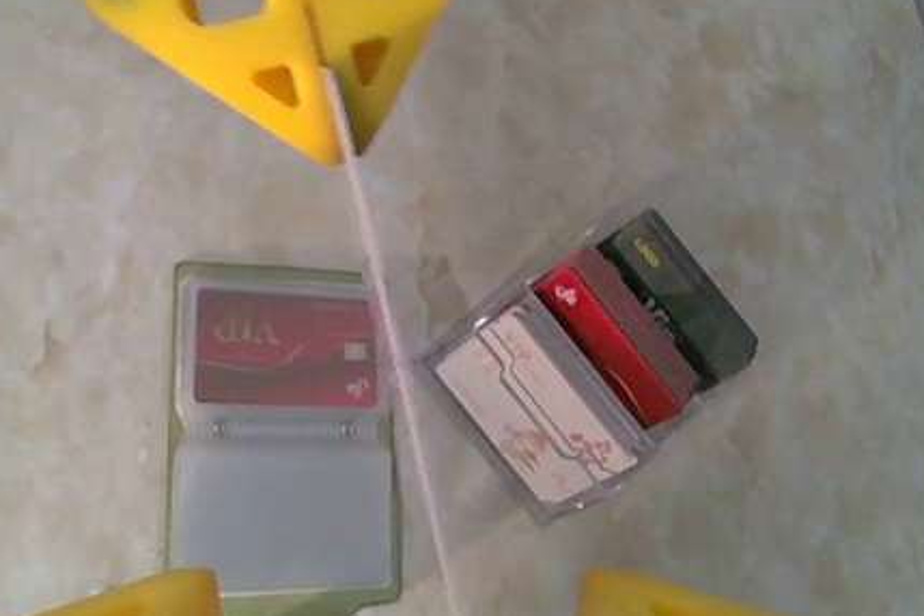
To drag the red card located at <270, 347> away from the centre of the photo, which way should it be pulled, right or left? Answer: Left.
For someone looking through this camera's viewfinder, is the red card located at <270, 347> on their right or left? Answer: Left.
